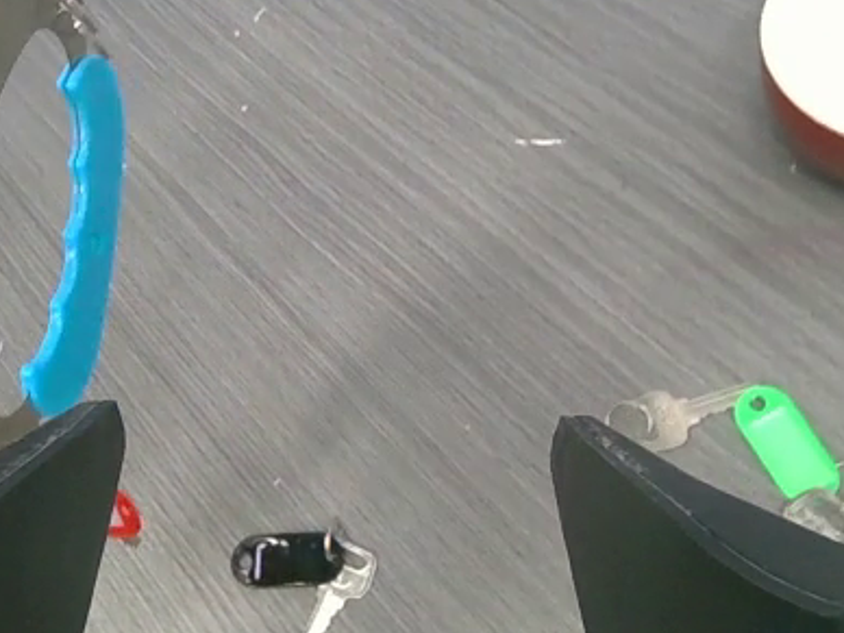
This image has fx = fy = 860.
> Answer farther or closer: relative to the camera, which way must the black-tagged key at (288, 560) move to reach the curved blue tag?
closer
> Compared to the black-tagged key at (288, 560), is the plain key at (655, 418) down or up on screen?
up
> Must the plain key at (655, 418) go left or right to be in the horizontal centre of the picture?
left
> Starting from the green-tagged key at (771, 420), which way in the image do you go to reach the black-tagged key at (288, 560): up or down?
down
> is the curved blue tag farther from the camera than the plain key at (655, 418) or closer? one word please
closer
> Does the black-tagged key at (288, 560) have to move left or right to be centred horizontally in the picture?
right
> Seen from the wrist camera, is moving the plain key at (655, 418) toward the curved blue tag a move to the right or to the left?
left
